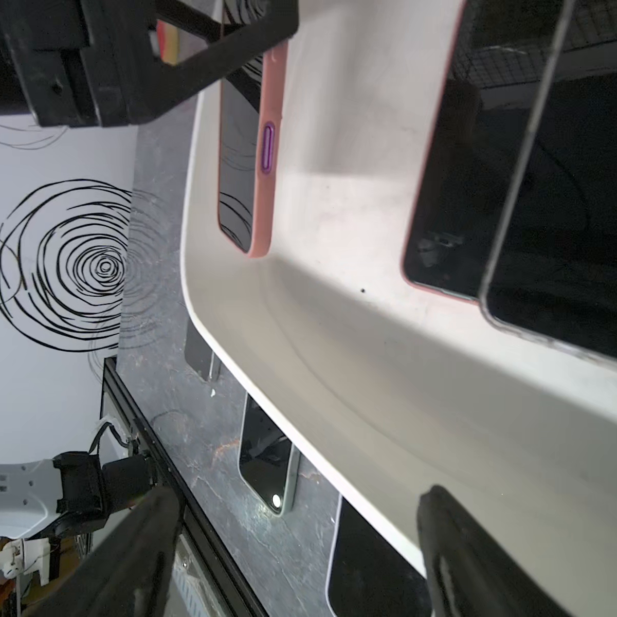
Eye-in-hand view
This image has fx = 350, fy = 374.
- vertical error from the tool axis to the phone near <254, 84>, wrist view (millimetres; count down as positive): -102
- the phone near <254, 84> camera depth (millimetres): 153
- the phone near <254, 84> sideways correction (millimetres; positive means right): -21
